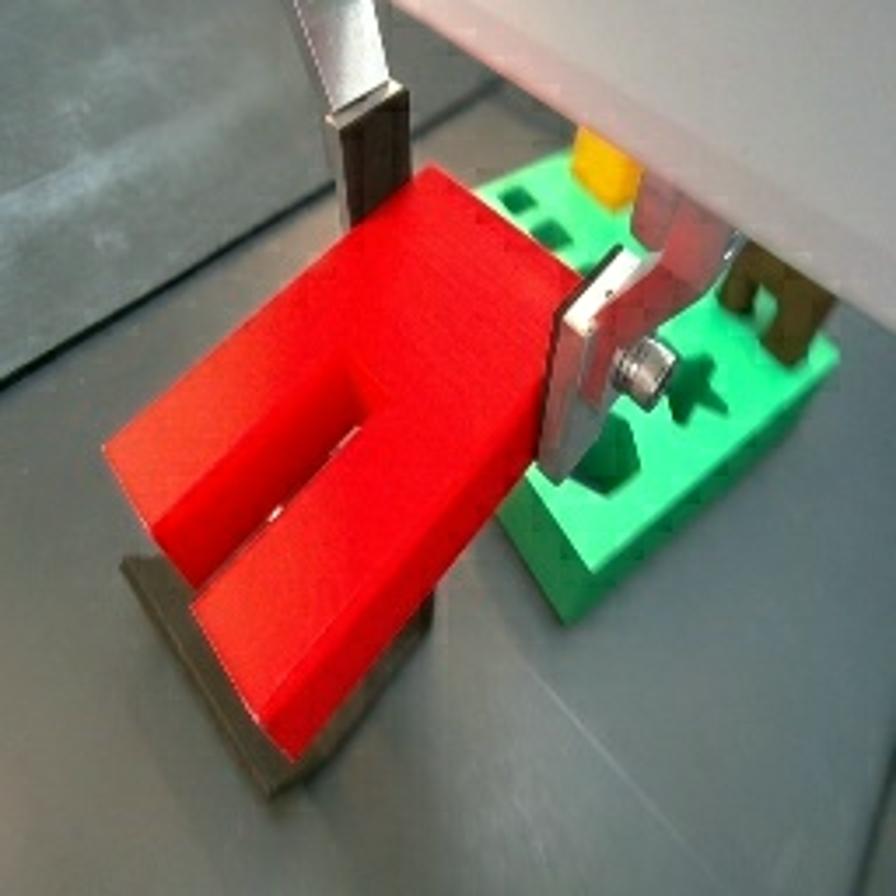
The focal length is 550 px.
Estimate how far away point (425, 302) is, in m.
0.142
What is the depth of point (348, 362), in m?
0.139
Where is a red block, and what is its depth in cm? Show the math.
Location: (320, 474)
Edges: (221, 344), (463, 540)
Span in pixels = √((463 - 221)² + (540 - 344)²) = 311 px
Actual span ≈ 7.3 cm
Distance = focal length · actual span / span in pixels = 550 · 7.3 / 311 = 12.9 cm
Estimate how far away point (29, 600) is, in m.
0.296
